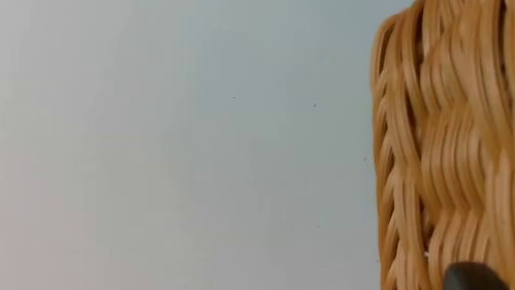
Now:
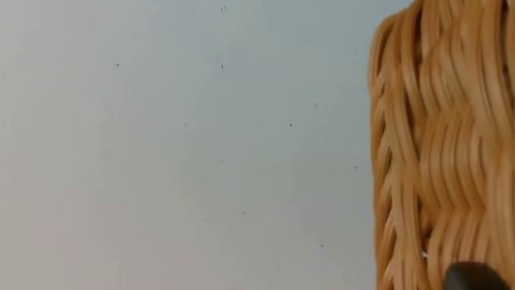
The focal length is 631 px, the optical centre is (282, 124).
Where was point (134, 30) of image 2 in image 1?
[249, 60]
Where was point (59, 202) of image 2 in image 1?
[181, 189]
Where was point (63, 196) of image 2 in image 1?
[184, 185]
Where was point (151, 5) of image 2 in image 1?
[264, 41]
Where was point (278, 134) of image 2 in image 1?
[353, 156]
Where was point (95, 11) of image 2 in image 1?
[221, 43]
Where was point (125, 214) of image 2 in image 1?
[227, 205]
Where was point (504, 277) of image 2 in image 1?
on the gripper
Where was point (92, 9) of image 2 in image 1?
[219, 41]
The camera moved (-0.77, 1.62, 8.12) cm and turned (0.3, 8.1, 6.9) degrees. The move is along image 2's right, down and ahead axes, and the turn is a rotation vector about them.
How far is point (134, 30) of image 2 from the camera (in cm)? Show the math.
In image 1: (249, 60)
Lens distortion: small
Without the rotation = (249, 60) rotated by (-0.3, -8.1, -6.9) degrees = (151, 72)
Shift in y = 72 − 30 = 42 px
Pixels from centre = 72 − 124 = -52 px
Depth = (focal length × move down − pixels from centre × move ahead) ÷ shift = (631 × 1.62 − (-52) × 8.12) ÷ 42 = (1022.22 − (-422.24)) ÷ 42 = 1444.46 ÷ 42 = 34.4 cm
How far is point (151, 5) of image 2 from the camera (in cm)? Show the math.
In image 1: (264, 41)
Lens distortion: small
Without the rotation = (264, 41) rotated by (-0.3, -8.1, -6.9) degrees = (164, 51)
Shift in y = 51 − 5 = 46 px
Pixels from centre = 51 − 124 = -73 px
Depth = (focal length × move down − pixels from centre × move ahead) ÷ shift = (631 × 1.62 − (-73) × 8.12) ÷ 46 = (1022.22 − (-592.76)) ÷ 46 = 1614.98 ÷ 46 = 35.1 cm
